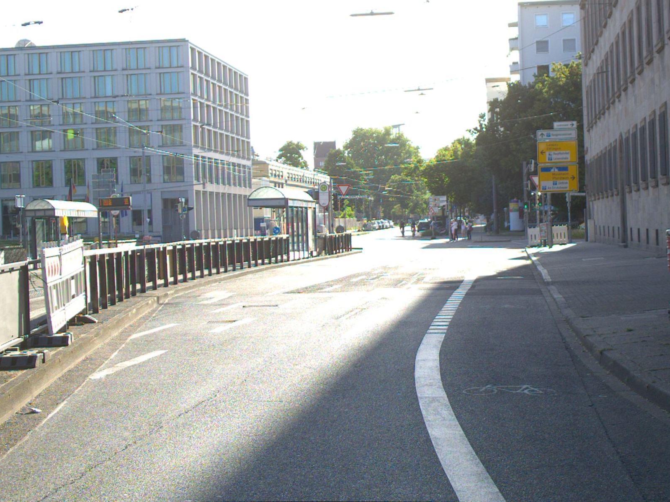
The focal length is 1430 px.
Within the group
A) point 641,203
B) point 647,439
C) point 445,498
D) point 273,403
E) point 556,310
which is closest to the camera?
point 445,498

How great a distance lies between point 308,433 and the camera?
1037cm

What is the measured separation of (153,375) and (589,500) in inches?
277

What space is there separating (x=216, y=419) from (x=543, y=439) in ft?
8.59

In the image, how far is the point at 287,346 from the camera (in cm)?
1729

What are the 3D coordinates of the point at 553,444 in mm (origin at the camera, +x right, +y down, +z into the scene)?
(1506, 1330, 9914)

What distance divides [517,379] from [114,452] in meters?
5.18

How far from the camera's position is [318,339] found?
18264 mm

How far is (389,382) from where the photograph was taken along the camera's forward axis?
1344cm

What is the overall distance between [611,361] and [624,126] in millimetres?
52083

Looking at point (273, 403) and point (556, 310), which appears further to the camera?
point (556, 310)

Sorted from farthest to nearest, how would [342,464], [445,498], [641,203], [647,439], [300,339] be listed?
[641,203]
[300,339]
[647,439]
[342,464]
[445,498]

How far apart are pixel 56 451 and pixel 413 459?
7.88ft

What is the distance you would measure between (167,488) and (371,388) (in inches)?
197

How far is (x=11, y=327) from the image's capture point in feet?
47.2

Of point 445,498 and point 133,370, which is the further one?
point 133,370

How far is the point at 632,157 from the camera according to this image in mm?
61492

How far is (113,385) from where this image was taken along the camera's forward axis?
13504 mm

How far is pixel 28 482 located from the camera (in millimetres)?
8485

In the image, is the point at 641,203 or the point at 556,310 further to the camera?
the point at 641,203

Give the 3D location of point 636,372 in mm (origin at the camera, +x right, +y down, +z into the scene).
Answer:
(2883, 1160, 13760)

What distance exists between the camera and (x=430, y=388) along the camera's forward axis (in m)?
13.0

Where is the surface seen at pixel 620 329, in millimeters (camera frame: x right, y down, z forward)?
(3509, 957, 17691)
